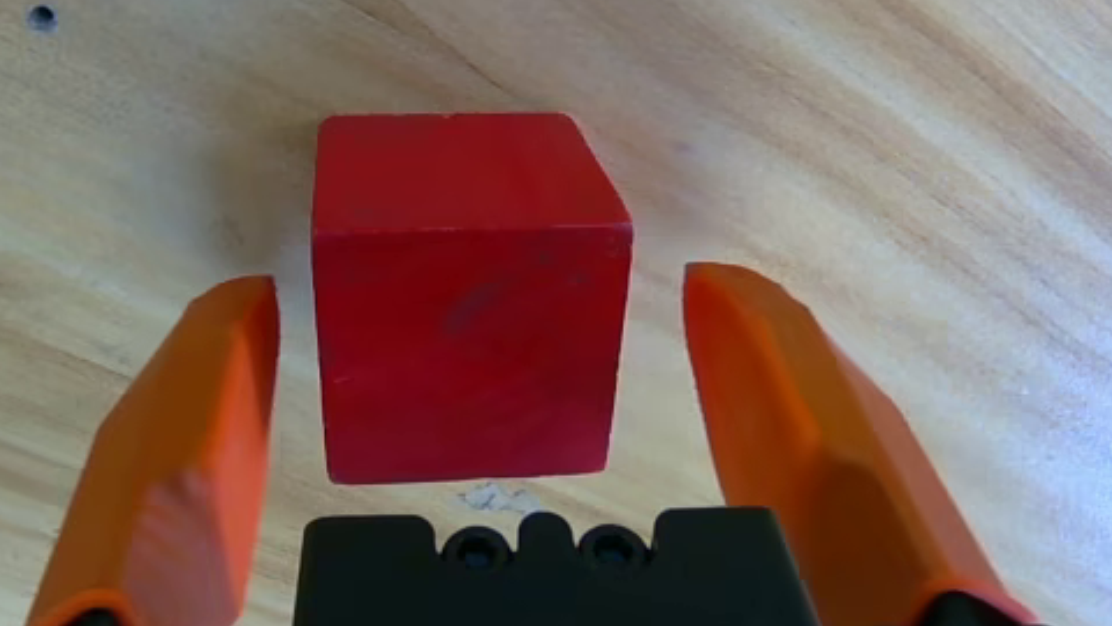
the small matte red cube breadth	39 mm.
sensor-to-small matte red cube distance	110 mm.
